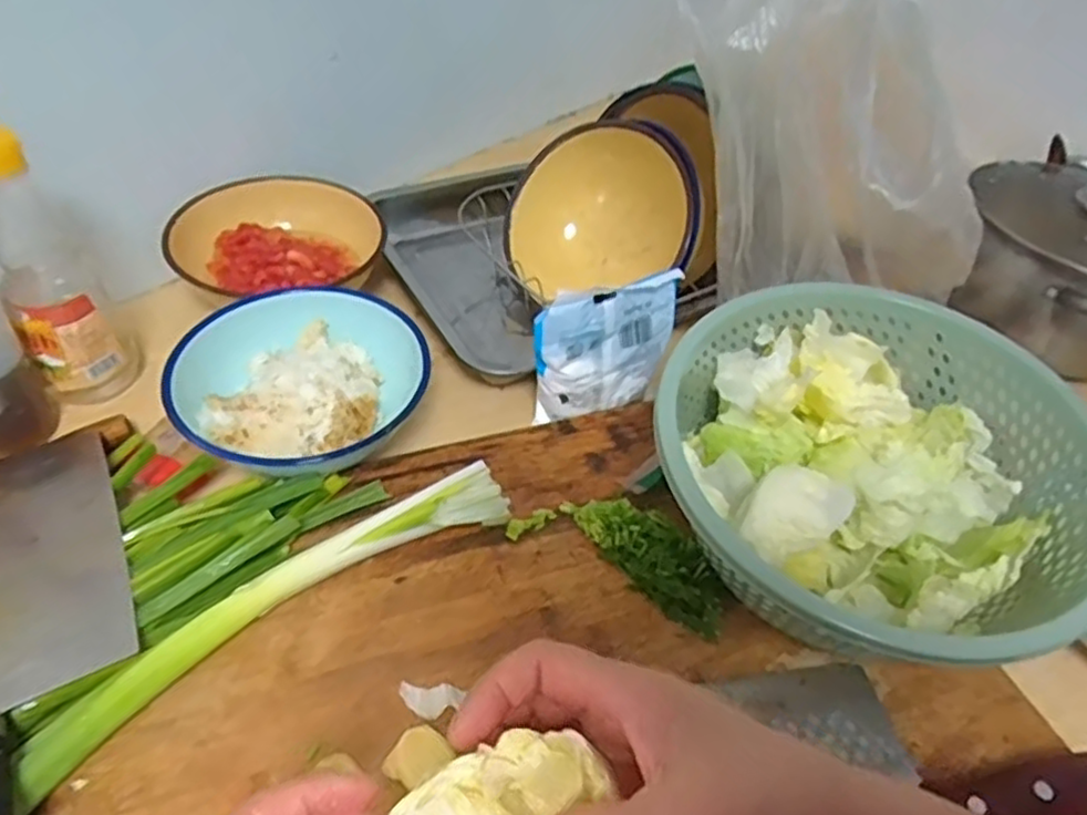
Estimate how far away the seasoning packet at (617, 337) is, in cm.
58.3
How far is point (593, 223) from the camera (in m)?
0.65
